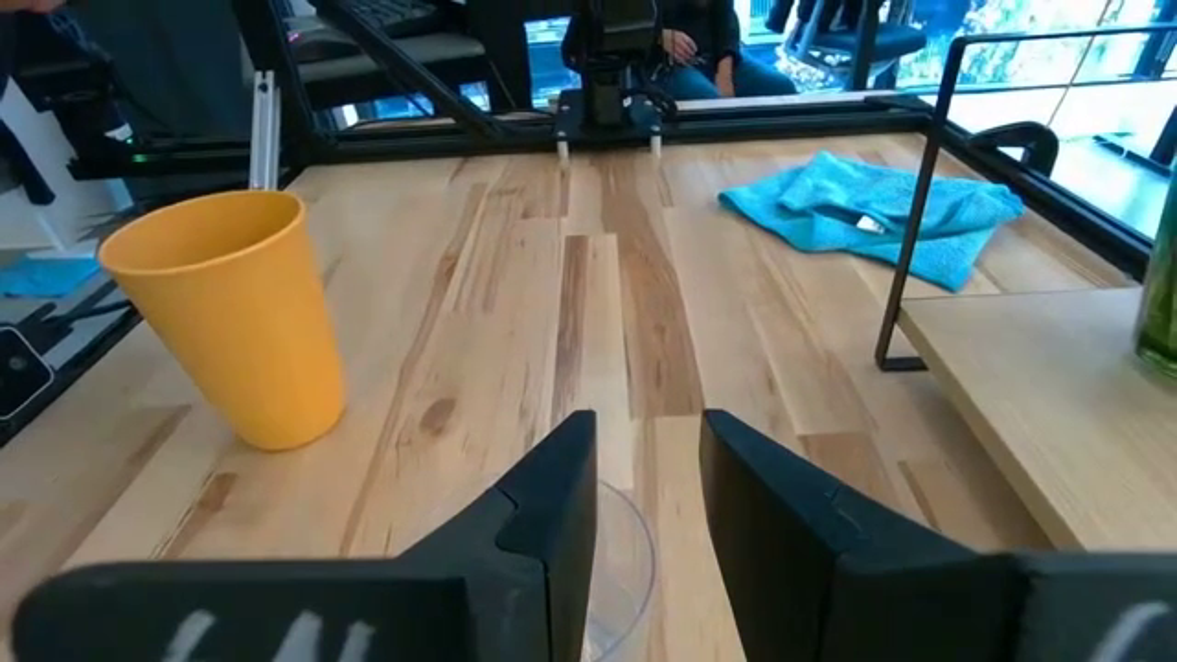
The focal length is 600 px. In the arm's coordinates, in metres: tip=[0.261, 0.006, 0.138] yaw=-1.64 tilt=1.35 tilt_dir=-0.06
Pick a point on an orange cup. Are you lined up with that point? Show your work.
Orange cup: pixel (210, 263)
Going straight down, the gripper lands: below the picture
Offset right in the picture: about -0.173 m
Offset up in the picture: about 0.138 m
Picture right, in the arm's axes = (cos(yaw), sin(yaw)) = (cos(-1.64), sin(-1.64)) = (-0.069, -0.998)
Picture up, in the arm's axes = (-sin(yaw), cos(yaw)) = (0.998, -0.069)
Move = offset right * picture right + offset up * picture up = -0.173 * (-0.069, -0.998) + 0.138 * (0.998, -0.069) = (0.150, 0.163) m
Goal = tip + move = (0.261, 0.006) + (0.150, 0.163) = (0.411, 0.169) m
Length of the move = sqrt(0.150^2 + 0.163^2) = 0.222 m
Lined up (within 0.02 m)? 0.222 >= 0.02, so no
